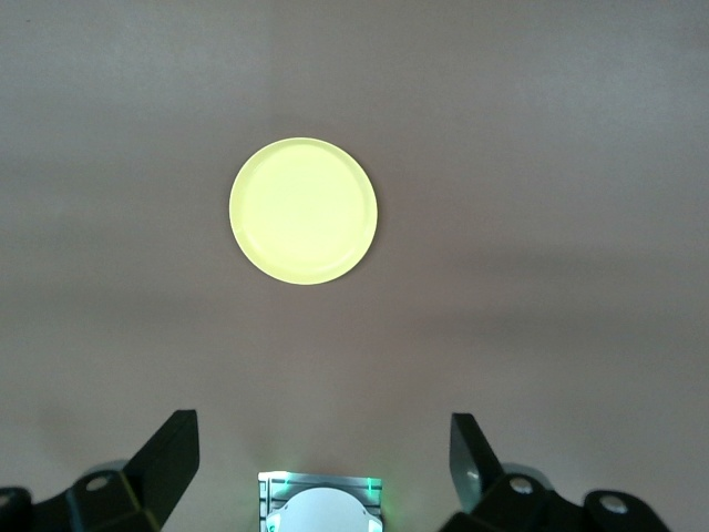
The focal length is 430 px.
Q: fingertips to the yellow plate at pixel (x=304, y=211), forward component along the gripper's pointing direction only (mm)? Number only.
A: 399
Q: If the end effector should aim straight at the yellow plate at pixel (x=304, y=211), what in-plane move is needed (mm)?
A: left 54; up 87
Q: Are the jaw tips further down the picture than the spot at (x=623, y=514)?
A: no
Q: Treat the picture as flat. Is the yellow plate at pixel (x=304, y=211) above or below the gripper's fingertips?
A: above
